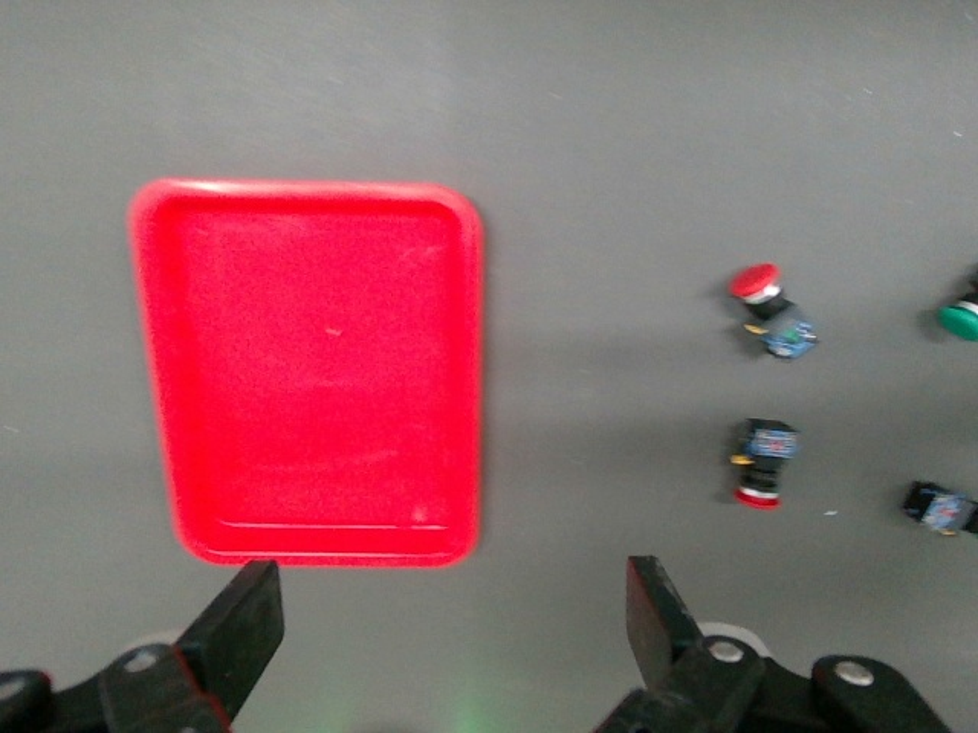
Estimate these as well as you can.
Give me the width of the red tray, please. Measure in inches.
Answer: 10.6
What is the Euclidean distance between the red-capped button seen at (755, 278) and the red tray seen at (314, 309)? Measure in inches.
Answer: 14.2
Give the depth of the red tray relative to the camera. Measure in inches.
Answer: 19.4
